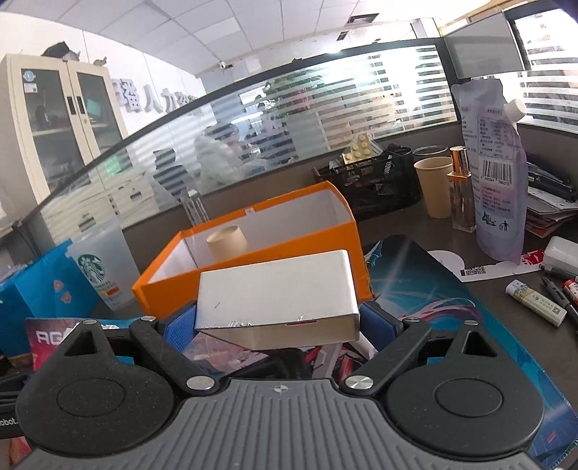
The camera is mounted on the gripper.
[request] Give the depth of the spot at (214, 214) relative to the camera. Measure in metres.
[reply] It's about 0.637 m away.
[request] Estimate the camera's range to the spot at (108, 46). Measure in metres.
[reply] It's about 1.748 m away.
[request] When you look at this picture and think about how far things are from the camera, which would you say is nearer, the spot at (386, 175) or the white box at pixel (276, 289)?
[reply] It looks like the white box at pixel (276, 289) is nearer.
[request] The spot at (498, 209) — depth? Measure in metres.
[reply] Roughly 0.234 m.
